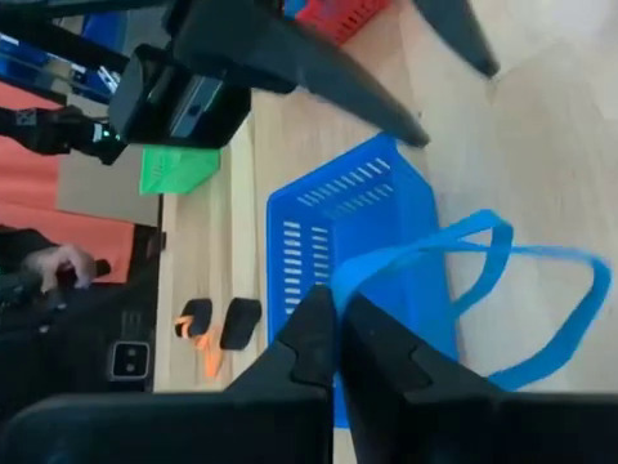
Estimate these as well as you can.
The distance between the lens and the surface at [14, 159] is 197.0 cm.
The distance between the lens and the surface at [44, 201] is 199.0 cm.
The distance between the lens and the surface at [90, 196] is 215.5 cm.
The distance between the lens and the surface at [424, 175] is 27.9 cm.
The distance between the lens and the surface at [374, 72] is 33.4 cm.
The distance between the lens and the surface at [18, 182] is 194.2 cm.
